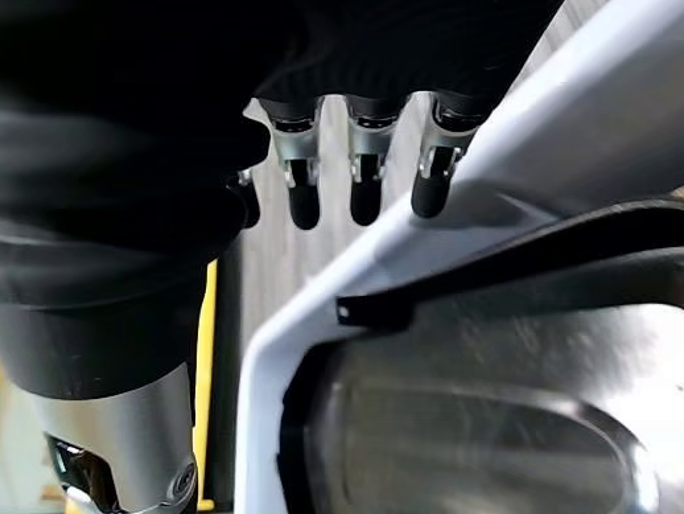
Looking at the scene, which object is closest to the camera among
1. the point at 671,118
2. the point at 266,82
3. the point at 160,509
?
the point at 266,82

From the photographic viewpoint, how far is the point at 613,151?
6.78 inches

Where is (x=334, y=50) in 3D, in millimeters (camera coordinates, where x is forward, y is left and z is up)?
(72, 1, 33)

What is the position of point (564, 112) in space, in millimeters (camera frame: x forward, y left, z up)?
(160, -83, 53)

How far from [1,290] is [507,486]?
0.195m

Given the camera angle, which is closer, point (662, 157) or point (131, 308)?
point (131, 308)

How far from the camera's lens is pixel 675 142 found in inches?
6.57

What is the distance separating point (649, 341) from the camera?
0.143m

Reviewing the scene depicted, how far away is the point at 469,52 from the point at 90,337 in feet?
0.264

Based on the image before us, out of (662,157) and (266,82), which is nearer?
(266,82)

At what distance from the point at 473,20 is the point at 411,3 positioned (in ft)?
0.043

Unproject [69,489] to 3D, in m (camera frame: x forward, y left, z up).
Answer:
(0.078, 0.053, -0.045)

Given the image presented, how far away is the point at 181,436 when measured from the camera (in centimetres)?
8.3

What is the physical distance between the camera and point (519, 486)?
172 millimetres

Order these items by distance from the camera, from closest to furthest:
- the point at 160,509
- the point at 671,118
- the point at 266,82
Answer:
the point at 266,82 < the point at 160,509 < the point at 671,118

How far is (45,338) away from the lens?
0.060m

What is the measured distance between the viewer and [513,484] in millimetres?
174

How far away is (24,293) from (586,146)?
18.7 centimetres

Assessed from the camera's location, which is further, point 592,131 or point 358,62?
point 592,131

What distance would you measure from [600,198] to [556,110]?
0.185 ft

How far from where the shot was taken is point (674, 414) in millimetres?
133

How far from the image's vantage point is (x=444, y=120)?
0.123 m
